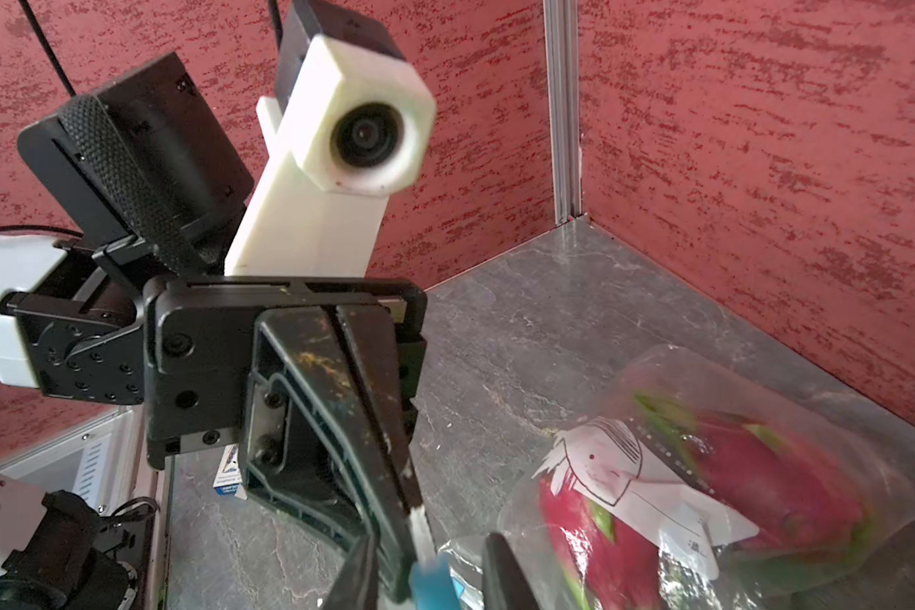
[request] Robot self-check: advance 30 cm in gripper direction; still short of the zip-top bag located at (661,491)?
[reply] No.
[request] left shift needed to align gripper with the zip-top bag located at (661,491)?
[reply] No.
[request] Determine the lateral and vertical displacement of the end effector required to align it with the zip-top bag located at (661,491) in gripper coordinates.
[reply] Right by 16.9 cm; down by 16.9 cm.
